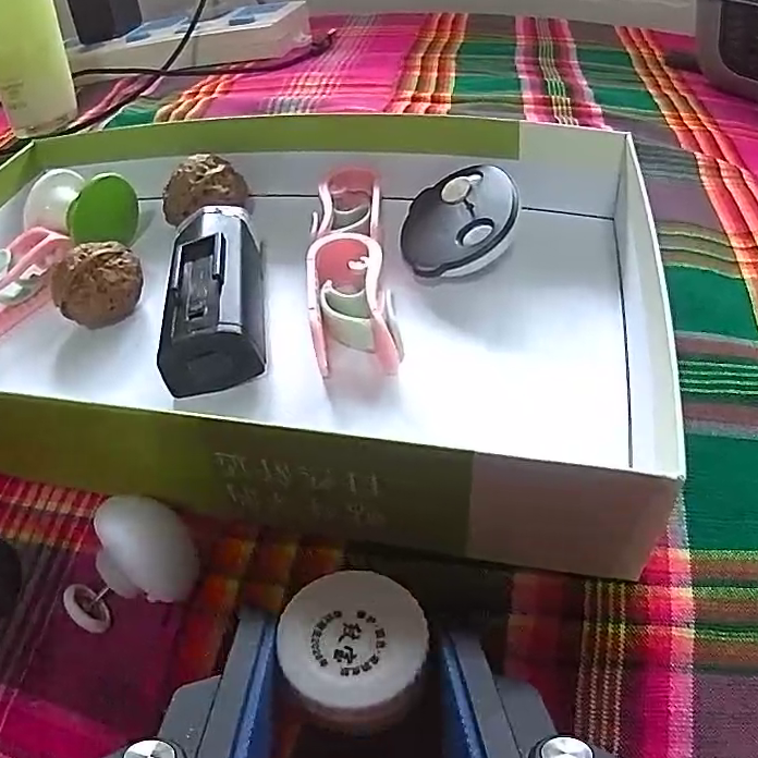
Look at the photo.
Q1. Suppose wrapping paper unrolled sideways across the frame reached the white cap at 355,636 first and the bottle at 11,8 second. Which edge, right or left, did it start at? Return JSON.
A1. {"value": "right"}

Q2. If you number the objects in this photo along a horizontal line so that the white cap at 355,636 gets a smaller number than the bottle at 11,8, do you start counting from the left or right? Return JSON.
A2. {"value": "right"}

